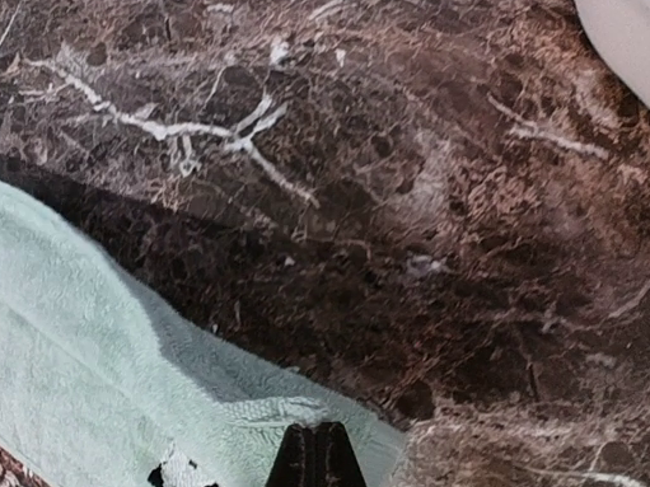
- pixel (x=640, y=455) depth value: 0.145 m.
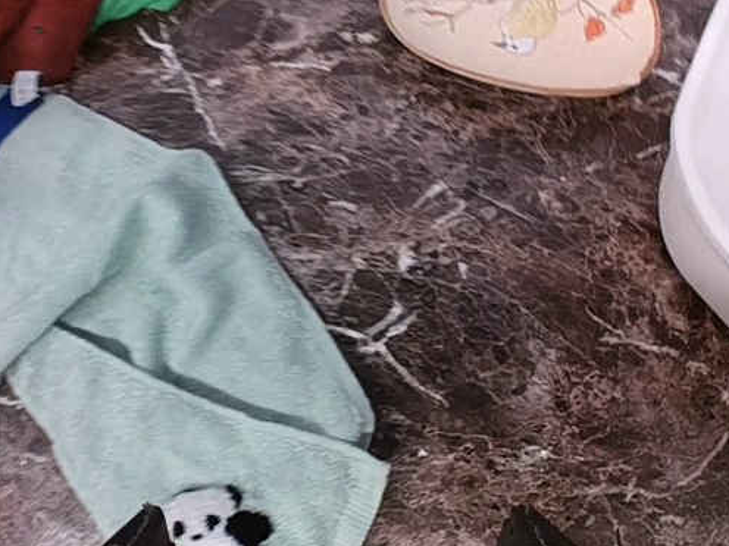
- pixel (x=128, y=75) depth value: 0.335 m.
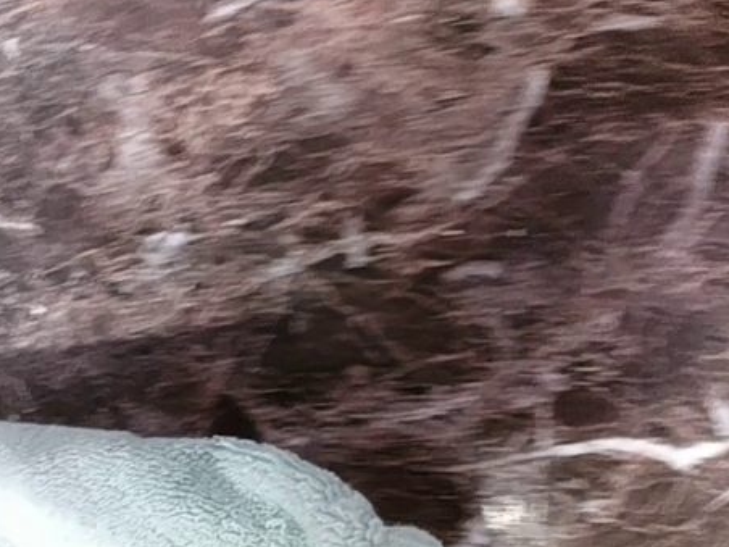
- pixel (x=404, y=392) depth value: 0.145 m.
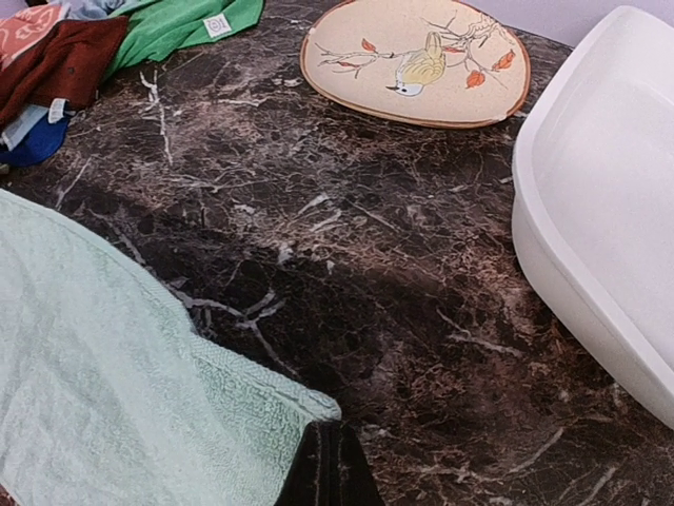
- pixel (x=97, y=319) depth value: 0.213 m.
